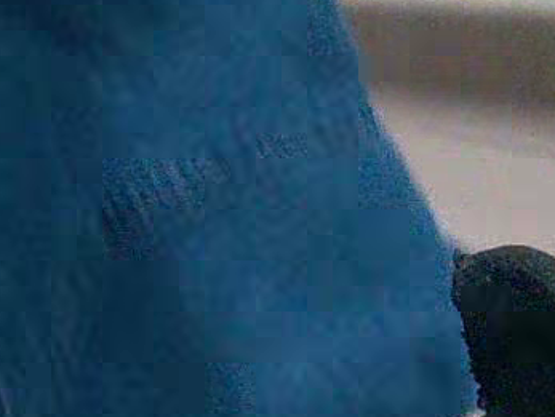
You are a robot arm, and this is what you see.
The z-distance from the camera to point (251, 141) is 13.7 centimeters.
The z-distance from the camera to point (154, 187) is 12.8 centimeters.
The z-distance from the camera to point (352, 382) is 13.7 centimeters.
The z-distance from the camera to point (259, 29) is 13.4 centimeters.
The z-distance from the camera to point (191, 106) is 13.1 centimeters.
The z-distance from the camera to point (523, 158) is 92.4 centimeters.
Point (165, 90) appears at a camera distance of 12.7 centimeters.
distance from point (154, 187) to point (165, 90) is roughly 2.0 centimeters
